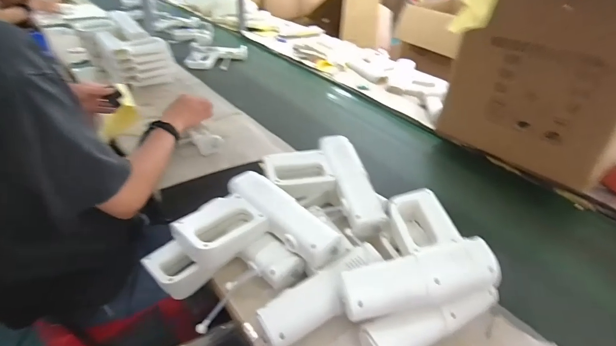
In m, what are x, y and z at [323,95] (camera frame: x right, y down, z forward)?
(0.057, -0.276, 1.261)

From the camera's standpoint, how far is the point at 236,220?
2.034 feet

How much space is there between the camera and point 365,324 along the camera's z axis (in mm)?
479

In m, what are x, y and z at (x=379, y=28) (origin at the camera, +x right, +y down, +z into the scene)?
(0.469, -0.945, 2.309)

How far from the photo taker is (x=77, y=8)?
212.3cm

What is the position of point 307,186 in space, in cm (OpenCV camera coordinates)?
(-0.1, 2.7, 71.2)

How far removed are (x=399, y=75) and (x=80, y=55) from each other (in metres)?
1.340

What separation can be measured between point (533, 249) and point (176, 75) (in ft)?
3.882

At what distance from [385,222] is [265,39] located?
1376 mm

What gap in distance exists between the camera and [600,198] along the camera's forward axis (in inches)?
30.99

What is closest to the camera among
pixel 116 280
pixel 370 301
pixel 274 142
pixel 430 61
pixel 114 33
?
pixel 370 301

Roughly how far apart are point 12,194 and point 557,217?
105.2 cm

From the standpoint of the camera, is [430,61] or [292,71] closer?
[292,71]

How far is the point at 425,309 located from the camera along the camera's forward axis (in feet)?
1.554

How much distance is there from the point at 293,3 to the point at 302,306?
7.646 feet

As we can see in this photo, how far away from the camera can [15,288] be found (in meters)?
0.684

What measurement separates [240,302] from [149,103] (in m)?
0.785

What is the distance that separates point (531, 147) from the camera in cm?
79.4

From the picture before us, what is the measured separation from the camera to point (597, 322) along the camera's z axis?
0.623 m

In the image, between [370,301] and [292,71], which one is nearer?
[370,301]

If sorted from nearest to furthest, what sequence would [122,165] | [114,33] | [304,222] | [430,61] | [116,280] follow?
[304,222], [122,165], [116,280], [114,33], [430,61]

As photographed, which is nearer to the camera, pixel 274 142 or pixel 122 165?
pixel 122 165

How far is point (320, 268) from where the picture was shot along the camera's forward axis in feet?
1.831
